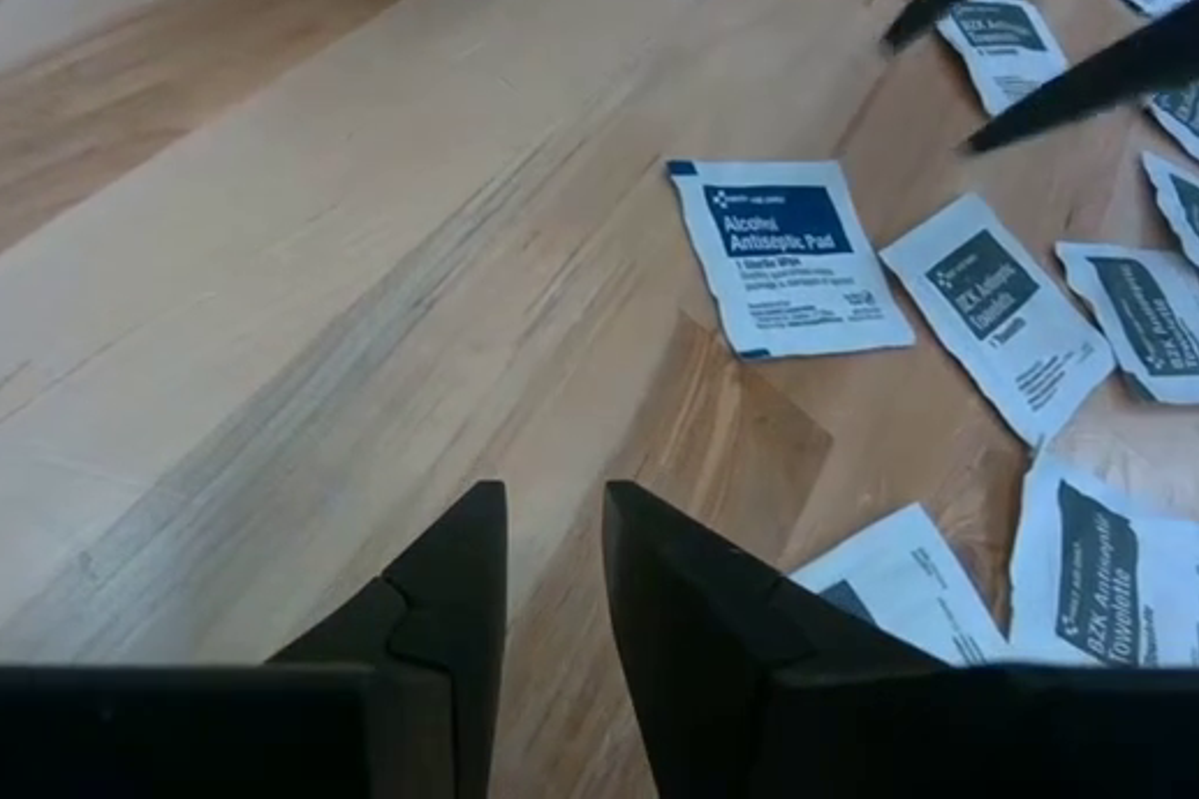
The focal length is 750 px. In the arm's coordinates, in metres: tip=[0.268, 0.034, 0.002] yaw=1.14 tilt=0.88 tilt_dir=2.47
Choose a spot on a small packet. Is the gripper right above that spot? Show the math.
Small packet: at (797, 281)
Where the gripper would land: (529, 548)
Gap right in the image ≈ 0.065 m
Gap up in the image ≈ 0.065 m
Image right, in the arm's axes = (cos(yaw), sin(yaw)) = (cos(1.14), sin(1.14)) = (0.418, 0.909)
Image up, in the arm's axes = (-sin(yaw), cos(yaw)) = (-0.909, 0.418)
Move = gap right × image right + gap up × image up = 0.065 × (0.418, 0.909) + 0.065 × (-0.909, 0.418) = (-0.032, 0.086) m
Goal = tip + move = (0.268, 0.034) + (-0.032, 0.086) = (0.236, 0.120) m
Length of the move = √((-0.032)² + 0.086²) = 0.092 m
Lined up (within 0.02 m)? 0.092 ≥ 0.02, so no
